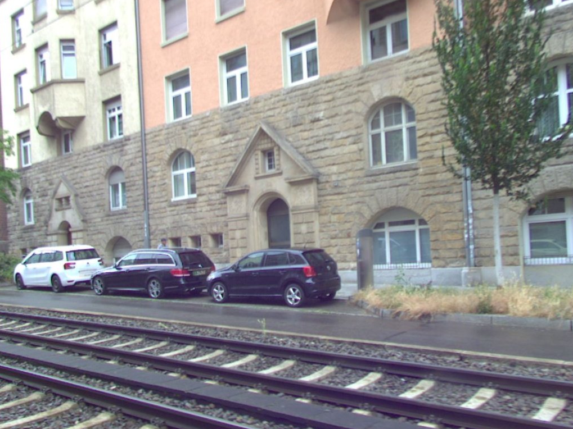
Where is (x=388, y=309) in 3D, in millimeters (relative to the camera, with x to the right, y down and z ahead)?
(2153, 1963, 12014)

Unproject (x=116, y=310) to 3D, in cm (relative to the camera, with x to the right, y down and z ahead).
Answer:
(-445, 244, 1433)

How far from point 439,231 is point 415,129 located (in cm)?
396

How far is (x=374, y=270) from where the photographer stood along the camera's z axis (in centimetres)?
1506

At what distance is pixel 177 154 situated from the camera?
76.0 ft

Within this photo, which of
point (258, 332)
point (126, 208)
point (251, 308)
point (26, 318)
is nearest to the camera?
point (258, 332)

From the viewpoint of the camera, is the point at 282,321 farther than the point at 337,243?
No

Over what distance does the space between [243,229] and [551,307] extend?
1213 centimetres

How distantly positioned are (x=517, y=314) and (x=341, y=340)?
4.20m

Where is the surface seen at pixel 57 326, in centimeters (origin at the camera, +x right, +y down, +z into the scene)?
(-481, 229, 1137)

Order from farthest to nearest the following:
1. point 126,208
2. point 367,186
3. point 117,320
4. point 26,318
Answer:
point 126,208, point 367,186, point 26,318, point 117,320

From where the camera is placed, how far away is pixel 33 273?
20692 mm

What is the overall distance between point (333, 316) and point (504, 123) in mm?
5303

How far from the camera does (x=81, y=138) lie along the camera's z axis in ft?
89.7

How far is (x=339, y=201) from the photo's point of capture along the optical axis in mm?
18275

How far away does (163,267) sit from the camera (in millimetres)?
16310

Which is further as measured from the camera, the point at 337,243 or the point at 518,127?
the point at 337,243

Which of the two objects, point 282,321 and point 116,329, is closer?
point 116,329

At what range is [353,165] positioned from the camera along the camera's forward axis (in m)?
18.0

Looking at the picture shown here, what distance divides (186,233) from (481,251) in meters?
11.7

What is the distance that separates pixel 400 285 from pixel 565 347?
5.76 m

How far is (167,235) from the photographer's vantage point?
23275 millimetres

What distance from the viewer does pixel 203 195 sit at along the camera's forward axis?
72.0 ft
